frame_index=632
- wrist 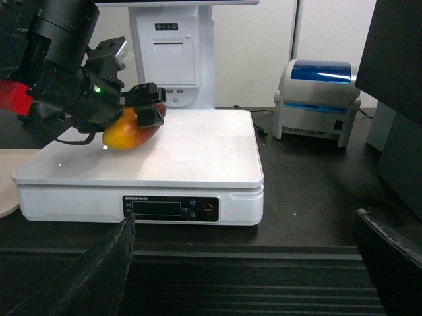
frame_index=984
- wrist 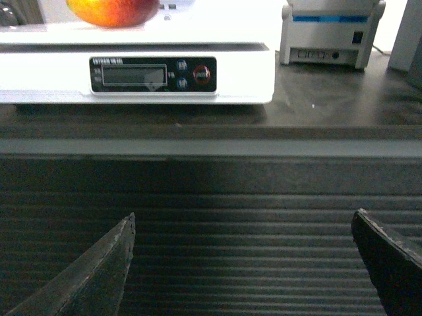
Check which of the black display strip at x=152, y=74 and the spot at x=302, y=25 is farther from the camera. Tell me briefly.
The spot at x=302, y=25 is the more distant one.
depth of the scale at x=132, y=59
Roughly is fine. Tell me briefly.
Maybe 0.27 metres.
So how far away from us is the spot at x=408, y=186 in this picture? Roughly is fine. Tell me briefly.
It's 0.31 metres away.
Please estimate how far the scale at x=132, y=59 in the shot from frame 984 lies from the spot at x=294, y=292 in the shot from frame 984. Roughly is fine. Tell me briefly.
That's roughly 0.39 metres.
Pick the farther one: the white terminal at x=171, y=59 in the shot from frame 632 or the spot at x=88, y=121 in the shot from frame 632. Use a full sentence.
The white terminal at x=171, y=59 in the shot from frame 632 lies farther out.
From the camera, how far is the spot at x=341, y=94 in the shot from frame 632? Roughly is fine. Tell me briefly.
Roughly 0.56 metres from the viewpoint.
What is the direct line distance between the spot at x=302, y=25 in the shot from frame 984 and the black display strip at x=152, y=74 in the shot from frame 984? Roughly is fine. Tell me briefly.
Looks like 0.39 metres.
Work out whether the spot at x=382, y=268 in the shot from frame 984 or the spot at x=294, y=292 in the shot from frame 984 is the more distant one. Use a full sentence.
I'd go with the spot at x=294, y=292 in the shot from frame 984.
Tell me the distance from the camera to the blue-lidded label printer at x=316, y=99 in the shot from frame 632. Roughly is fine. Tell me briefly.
The depth is 0.59 metres.
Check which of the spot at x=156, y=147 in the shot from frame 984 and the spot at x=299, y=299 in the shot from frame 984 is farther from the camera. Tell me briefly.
It's the spot at x=299, y=299 in the shot from frame 984.
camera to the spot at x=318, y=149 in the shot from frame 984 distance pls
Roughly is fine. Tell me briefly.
I'd estimate 0.30 metres.
